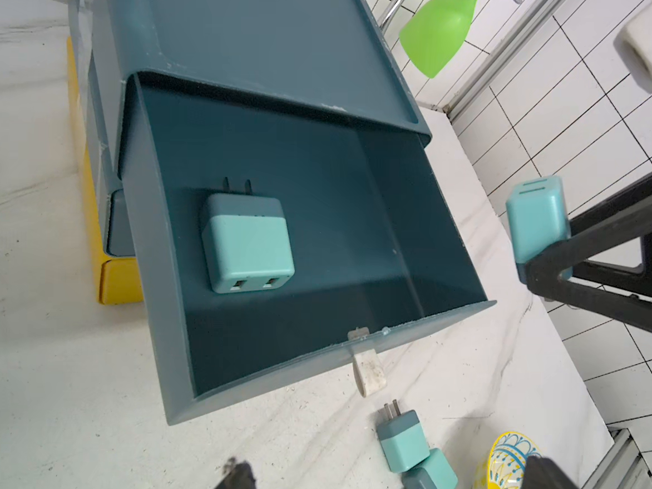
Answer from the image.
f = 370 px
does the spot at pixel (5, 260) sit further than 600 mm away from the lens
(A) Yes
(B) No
(B) No
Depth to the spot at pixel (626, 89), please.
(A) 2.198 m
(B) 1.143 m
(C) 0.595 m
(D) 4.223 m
(C) 0.595 m
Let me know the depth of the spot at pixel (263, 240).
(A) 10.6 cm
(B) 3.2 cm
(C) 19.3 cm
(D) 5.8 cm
(C) 19.3 cm
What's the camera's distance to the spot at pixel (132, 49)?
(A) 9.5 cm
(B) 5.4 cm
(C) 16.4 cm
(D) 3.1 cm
(C) 16.4 cm
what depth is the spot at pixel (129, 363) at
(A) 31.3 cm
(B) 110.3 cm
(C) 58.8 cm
(A) 31.3 cm
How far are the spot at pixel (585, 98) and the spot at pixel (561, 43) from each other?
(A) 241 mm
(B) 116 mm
(B) 116 mm
